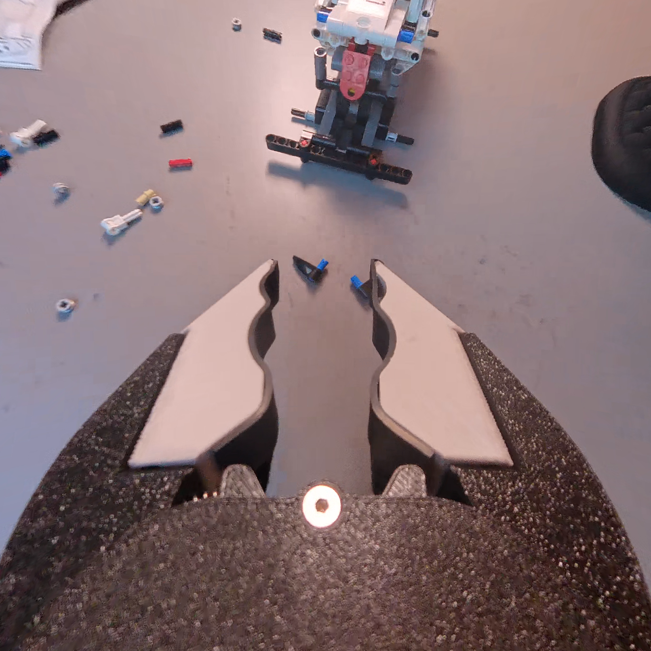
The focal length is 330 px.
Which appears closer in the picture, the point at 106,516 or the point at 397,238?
the point at 106,516

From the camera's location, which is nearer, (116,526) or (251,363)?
(116,526)

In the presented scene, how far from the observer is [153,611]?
0.045m

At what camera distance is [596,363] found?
19.7 centimetres

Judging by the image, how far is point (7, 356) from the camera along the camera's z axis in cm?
18.7

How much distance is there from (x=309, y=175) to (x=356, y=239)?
0.060 m

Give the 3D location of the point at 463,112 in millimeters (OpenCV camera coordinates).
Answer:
(111, -174, 246)

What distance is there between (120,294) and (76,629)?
0.621 ft

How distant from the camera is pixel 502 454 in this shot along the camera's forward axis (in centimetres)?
6.6

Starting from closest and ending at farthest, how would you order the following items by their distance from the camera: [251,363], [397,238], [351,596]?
1. [351,596]
2. [251,363]
3. [397,238]

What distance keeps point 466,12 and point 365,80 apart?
0.204 m

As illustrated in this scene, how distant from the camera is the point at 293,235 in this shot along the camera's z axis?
0.698ft

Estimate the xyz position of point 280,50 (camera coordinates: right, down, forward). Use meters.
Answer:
(-0.038, -0.234, 0.255)

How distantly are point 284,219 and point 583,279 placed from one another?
20.4cm

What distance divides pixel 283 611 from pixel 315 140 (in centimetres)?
23.2

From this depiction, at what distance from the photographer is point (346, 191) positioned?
223mm

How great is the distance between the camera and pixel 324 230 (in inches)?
8.45

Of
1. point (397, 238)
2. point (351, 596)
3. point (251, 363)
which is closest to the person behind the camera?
point (351, 596)

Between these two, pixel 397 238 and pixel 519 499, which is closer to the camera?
pixel 519 499

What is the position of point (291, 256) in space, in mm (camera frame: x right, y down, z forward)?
(-22, -47, 209)

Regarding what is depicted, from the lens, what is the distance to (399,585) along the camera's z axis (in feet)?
0.154

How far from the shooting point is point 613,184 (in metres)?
0.229

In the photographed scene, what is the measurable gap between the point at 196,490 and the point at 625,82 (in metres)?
0.392
